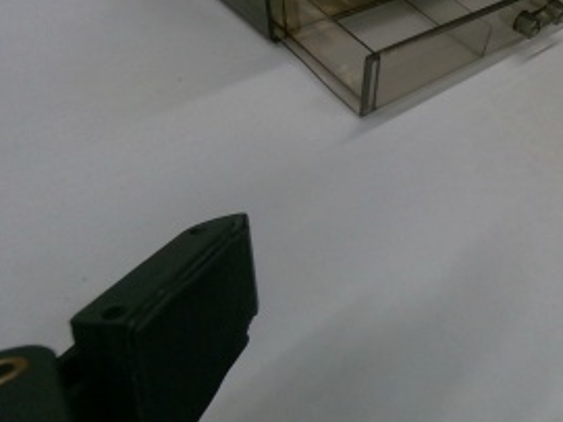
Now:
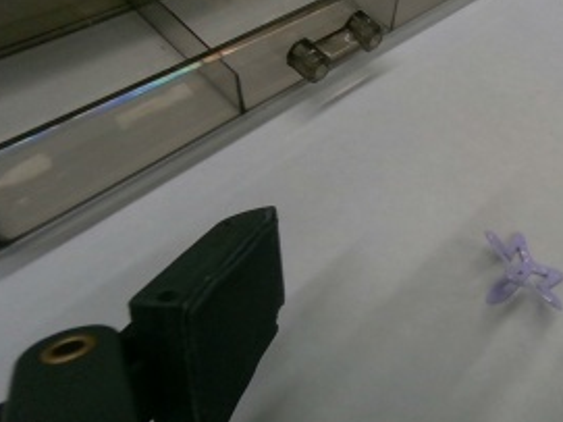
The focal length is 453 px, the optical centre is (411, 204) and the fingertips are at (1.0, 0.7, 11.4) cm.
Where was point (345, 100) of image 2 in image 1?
[541, 56]
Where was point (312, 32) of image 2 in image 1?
[526, 8]
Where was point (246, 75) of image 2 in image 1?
[494, 28]
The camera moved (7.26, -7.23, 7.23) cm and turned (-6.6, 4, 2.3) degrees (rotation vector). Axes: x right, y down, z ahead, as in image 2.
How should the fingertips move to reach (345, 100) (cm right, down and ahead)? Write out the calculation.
Same point in image 1: (541, 56)
Lens distortion: small
Corrected for the turn = (541, 56) rotated by (6.6, -4, -2.3) degrees = (505, -6)
Shift in x = 505 - 345 = 160 px
Pixels from centre = 505 - 411 = 94 px
Depth = (focal length × move right - pixels from centre × move ahead) / shift = (453 × 7.26 - 94 × 7.23) / 160 = (3288.78 - 679.62) / 160 = 2609.16 / 160 = 16.3 cm
Right of the camera = (x - centre x) × depth / focal length = (345 - 411) × 16.3 / 453 = -2.4 cm
Down from the camera = (y - centre y) × depth / focal length = (100 - 204) × 16.3 / 453 = -3.7 cm
From the fingertips = (right, down, depth) - fingertips = (-2.4, -3.7, 16.3) - (1.0, 0.7, 11.4) = (-3.4, -4.4, 4.9) cm
Would the fingertips close on that exact spot? no
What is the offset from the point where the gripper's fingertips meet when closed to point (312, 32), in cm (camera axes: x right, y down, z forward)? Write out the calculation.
Same point in image 1: (526, 8)
Lens distortion: small
Corrected for the turn = (526, 8) rotated by (6.6, -4, -2.3) degrees = (489, -58)
Shift in x = 489 - 312 = 177 px
Pixels from centre = 489 - 411 = 78 px
Depth = (focal length × move right - pixels from centre × move ahead) / shift = (453 × 7.26 - 78 × 7.23) / 177 = (3288.78 - 563.94) / 177 = 2724.84 / 177 = 15.4 cm
Right of the camera = (x - centre x) × depth / focal length = (312 - 411) × 15.4 / 453 = -3.4 cm
Down from the camera = (y - centre y) × depth / focal length = (32 - 204) × 15.4 / 453 = -5.8 cm
From the fingertips = (right, down, depth) - fingertips = (-3.4, -5.8, 15.4) - (1.0, 0.7, 11.4) = (-4.4, -6.5, 4.0) cm
Would the fingertips close on that exact spot? no
